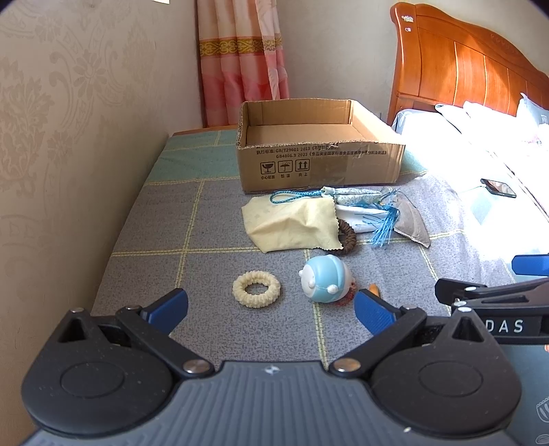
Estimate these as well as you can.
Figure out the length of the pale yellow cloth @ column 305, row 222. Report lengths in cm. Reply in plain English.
About 11.3 centimetres.
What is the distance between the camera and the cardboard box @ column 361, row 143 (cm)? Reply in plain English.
32.5 centimetres or so.
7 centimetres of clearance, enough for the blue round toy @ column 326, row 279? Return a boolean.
true
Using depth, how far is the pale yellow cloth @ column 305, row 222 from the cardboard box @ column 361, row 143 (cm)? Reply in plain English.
roughly 14.6 centimetres
